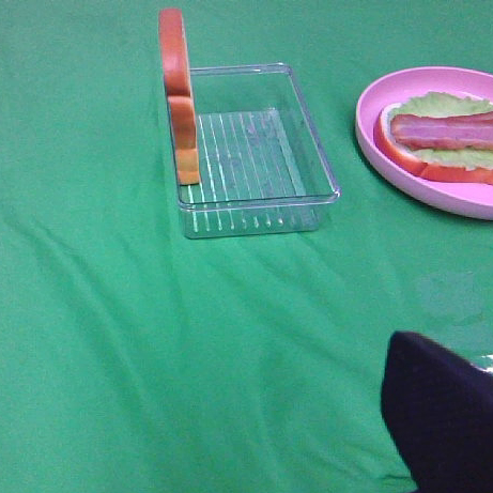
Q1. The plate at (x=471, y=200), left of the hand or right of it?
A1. Right.

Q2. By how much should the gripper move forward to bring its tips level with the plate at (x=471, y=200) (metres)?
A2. 0.320 metres.

